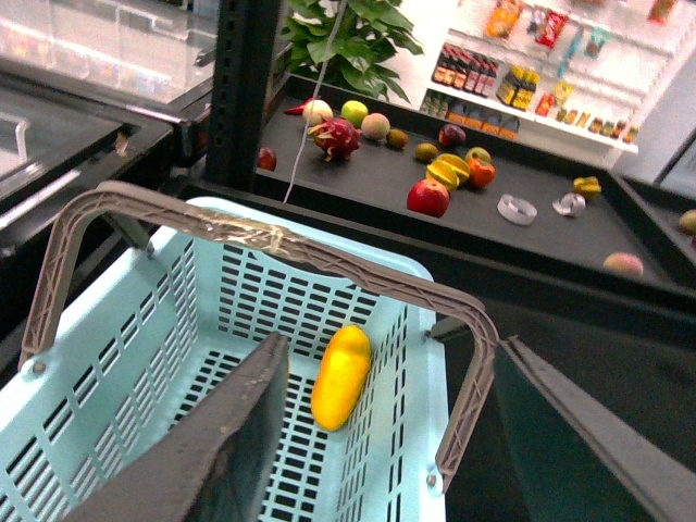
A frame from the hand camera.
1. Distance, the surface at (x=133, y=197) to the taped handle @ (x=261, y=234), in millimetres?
81 millimetres.
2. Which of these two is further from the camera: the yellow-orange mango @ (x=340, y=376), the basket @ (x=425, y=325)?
The yellow-orange mango.
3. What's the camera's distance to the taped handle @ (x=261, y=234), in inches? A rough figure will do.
10 inches.
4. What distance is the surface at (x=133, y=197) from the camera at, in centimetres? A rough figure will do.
25 centimetres.
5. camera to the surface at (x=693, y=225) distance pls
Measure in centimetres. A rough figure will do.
147 centimetres.
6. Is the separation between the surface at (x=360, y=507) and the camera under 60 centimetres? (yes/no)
Yes.
